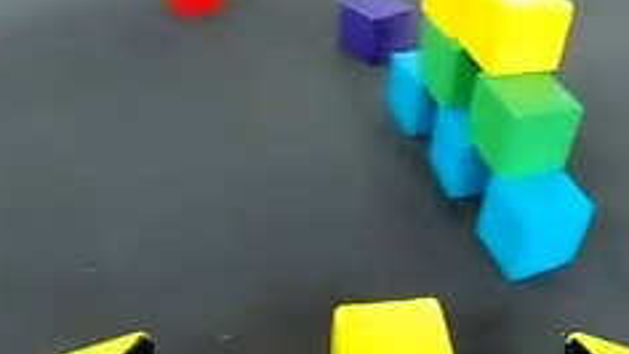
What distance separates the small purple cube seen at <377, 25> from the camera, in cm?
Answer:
31.0 centimetres
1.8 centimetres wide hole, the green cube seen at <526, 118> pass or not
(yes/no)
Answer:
no
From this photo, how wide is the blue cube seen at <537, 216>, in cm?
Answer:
4.3 centimetres
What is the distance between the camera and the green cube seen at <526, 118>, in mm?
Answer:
188 millimetres
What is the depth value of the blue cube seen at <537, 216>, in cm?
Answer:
19.2 centimetres
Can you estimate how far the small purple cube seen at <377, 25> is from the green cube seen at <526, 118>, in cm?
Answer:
14.5 centimetres
